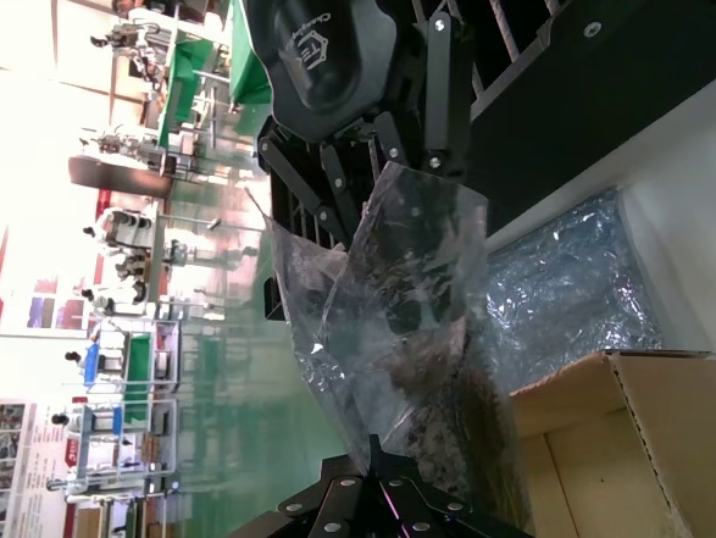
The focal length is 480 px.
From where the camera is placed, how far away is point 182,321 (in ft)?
22.40

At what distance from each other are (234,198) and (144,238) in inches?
39.58

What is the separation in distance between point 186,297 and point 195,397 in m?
1.66

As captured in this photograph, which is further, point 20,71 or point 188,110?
point 20,71

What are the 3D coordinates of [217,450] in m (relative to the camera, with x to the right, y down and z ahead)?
(-1.376, 1.781, 4.625)

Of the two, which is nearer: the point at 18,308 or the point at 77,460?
the point at 77,460

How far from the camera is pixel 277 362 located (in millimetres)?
3525

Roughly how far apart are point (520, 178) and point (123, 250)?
4999 mm

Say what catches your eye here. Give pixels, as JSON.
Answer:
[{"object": "bag", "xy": [412, 301]}]

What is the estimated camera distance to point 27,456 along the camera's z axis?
6188 millimetres

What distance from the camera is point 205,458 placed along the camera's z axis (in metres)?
4.96

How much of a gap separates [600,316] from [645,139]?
0.15 m

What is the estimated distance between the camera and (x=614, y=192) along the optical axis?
41.3 centimetres

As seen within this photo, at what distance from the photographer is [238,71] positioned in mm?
1780

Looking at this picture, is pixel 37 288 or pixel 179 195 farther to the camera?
pixel 179 195

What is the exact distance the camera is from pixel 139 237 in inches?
180.88

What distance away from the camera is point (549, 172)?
1.404 feet

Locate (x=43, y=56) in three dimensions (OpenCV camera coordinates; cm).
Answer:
(-457.0, -308.4, 680.5)
